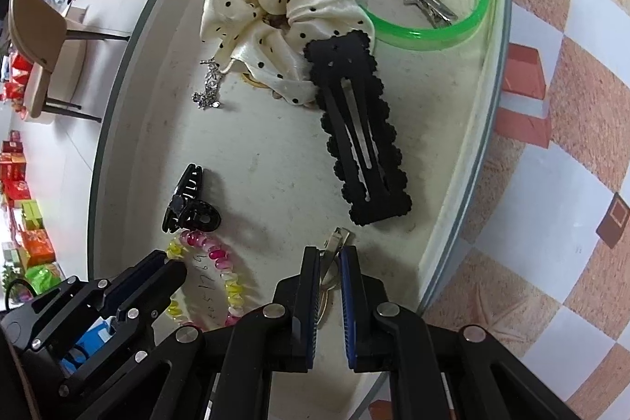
The physical width of the black scalloped snap clip comes out to 25 millimeters.
The camera is separated from the polka-dot scrunchie by 105 millimeters.
